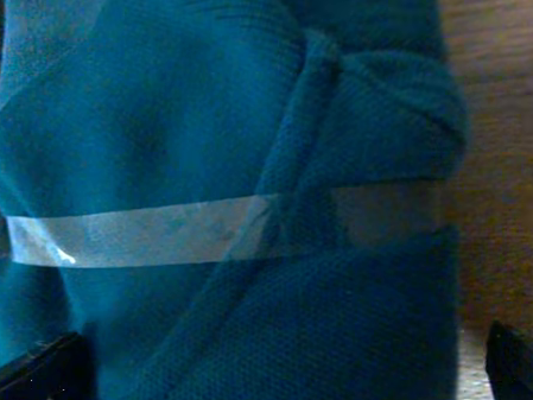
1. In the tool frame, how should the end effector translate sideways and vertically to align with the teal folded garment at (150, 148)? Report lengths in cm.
It's 2.8 centimeters left and 4.7 centimeters up in the gripper's frame.
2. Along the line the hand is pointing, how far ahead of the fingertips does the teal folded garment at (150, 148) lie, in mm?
About 17 millimeters, forward only.
